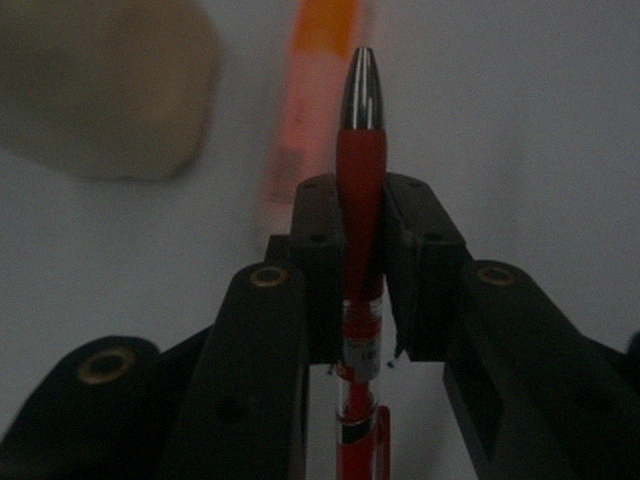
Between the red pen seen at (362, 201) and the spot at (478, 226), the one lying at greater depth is the spot at (478, 226).
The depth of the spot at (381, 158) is 97 mm.
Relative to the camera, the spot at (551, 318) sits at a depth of 64 mm.
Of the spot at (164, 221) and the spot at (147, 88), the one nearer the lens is the spot at (147, 88).
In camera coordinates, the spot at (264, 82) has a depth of 196 mm.
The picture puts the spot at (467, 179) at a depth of 165 mm.
